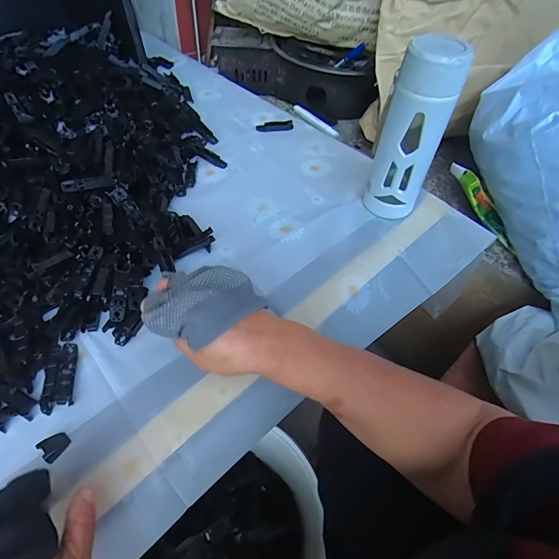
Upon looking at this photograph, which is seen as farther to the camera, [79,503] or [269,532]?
[269,532]

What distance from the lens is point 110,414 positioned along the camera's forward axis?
348 millimetres

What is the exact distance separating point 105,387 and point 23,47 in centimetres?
63.8

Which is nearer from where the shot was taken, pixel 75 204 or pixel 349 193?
pixel 75 204

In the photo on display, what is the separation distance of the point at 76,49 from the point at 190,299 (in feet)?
1.972

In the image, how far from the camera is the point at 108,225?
43.7cm

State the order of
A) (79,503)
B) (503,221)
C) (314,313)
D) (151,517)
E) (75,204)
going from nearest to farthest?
(79,503) → (151,517) → (314,313) → (75,204) → (503,221)

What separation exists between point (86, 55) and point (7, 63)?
0.398ft

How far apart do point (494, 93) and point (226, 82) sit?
0.500 m

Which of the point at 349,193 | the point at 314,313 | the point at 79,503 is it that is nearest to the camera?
the point at 79,503

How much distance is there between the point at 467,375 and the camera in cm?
52.0

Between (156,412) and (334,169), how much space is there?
0.435m

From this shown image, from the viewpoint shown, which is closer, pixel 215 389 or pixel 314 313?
pixel 215 389

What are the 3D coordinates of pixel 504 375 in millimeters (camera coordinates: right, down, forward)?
(295, 125, 477)

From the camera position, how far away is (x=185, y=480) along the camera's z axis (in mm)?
335

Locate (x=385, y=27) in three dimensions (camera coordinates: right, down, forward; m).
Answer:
(0.190, -0.449, 0.649)

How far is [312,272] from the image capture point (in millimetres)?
458

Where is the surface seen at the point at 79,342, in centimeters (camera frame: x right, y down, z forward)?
(-21.2, 6.7, 38.6)

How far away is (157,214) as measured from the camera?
46.2 cm

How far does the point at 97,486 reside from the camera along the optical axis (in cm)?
30.7

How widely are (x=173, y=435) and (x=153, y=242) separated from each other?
0.217 meters

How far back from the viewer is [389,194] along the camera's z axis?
0.483 m

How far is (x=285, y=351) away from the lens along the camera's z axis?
314 millimetres
